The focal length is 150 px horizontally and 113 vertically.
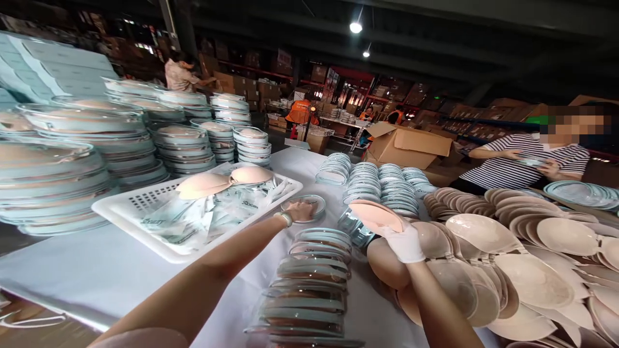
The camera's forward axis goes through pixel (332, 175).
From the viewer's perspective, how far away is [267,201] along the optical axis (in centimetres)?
46.4

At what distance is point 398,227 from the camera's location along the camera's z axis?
12.72 inches

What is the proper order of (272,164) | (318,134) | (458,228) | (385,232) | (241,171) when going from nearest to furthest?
(385,232) → (458,228) → (241,171) → (272,164) → (318,134)

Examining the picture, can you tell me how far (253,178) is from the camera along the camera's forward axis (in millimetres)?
541

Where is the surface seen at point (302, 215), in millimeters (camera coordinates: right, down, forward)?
(-84, 148, 432)

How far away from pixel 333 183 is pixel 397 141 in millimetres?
1209

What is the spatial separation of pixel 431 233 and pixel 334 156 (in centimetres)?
71.5

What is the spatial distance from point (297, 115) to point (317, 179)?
2.88 meters

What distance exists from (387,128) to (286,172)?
4.840 ft

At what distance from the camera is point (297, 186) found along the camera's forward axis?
584 mm

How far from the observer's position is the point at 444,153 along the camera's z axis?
5.813ft

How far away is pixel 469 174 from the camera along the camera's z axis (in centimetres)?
126.7

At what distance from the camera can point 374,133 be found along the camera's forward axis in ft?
6.09

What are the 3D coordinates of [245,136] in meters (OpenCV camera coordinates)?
(-0.376, -0.225, 0.662)

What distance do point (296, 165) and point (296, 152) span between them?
0.858 ft

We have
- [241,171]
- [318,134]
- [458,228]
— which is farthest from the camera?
[318,134]

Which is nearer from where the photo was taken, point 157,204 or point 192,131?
point 157,204

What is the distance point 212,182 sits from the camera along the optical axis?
0.47m

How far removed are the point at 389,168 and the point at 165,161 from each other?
109.8cm

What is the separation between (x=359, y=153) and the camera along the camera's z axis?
12.765ft

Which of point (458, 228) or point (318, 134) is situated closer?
point (458, 228)

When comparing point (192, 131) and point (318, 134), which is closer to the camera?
point (192, 131)

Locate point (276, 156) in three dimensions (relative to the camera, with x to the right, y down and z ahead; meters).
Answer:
(-0.375, -0.168, 1.039)
